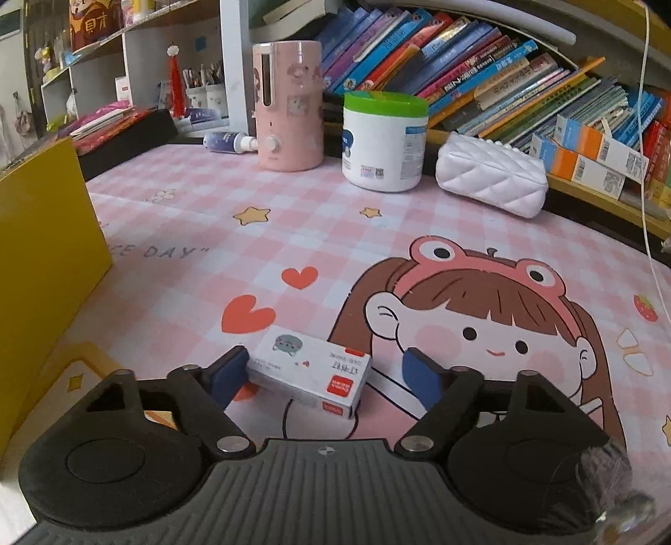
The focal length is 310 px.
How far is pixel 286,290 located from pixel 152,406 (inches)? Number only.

5.2

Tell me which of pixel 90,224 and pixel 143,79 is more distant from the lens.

pixel 143,79

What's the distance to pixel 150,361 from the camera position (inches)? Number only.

6.2

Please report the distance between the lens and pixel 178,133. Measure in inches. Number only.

22.1

